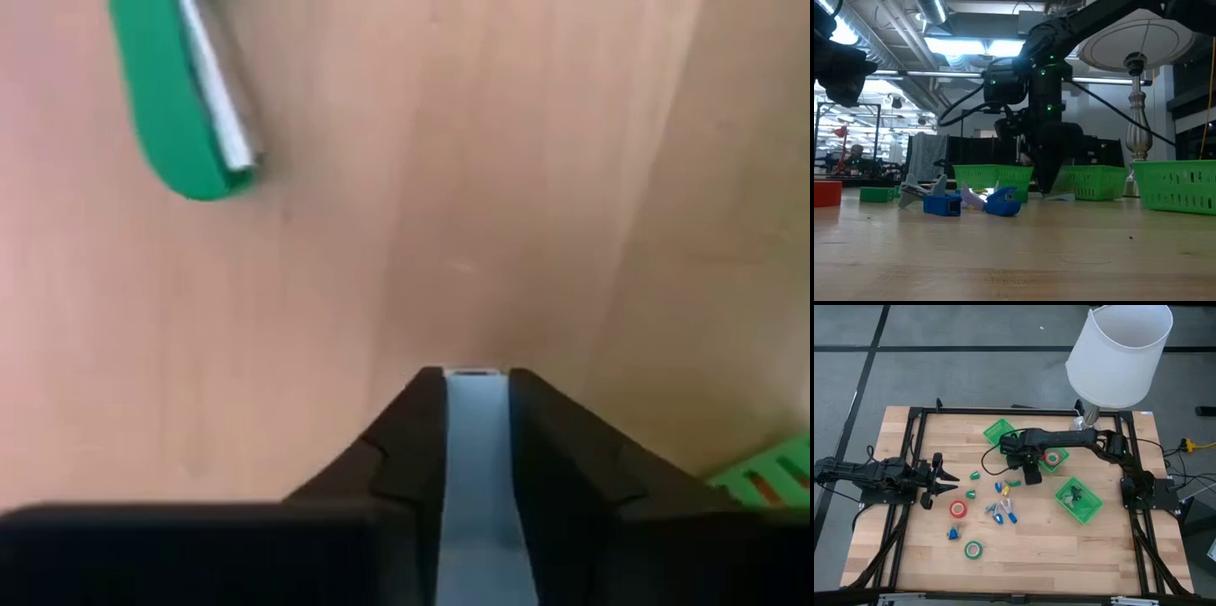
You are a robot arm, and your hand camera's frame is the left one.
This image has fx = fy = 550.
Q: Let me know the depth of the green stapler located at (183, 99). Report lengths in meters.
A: 0.09 m
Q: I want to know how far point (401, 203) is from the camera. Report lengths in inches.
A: 4 in
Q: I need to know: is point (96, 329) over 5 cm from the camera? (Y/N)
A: Y
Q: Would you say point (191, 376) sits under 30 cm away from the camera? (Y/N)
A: Y
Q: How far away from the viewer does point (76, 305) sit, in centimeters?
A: 12 cm
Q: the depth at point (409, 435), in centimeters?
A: 8 cm
